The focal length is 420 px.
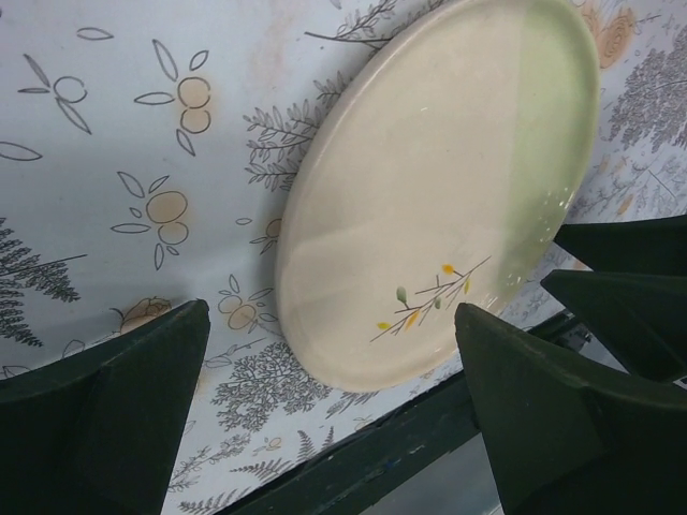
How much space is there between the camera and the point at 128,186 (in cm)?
12.5

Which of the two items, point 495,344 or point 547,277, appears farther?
point 547,277

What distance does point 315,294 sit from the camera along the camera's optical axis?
0.19 meters

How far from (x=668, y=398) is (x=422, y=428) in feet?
1.07

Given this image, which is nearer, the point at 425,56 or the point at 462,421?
the point at 425,56

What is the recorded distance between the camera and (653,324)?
0.739 feet

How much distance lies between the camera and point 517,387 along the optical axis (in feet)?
0.33

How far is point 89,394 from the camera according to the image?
7.9 centimetres

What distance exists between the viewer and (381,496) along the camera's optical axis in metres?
0.39

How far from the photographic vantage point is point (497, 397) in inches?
4.43

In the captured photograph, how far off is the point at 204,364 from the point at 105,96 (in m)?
0.11

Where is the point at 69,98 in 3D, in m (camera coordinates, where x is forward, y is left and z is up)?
(0.106, 0.068, 0.042)

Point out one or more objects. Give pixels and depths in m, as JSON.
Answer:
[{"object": "plate", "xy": [429, 193], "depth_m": 0.195}]

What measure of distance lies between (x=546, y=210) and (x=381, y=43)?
174mm

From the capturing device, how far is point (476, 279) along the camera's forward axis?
0.26 metres

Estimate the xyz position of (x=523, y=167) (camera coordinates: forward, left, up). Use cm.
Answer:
(23.0, -10.3, 5.1)

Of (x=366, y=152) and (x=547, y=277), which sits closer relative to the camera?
(x=366, y=152)

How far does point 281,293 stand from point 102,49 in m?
0.10
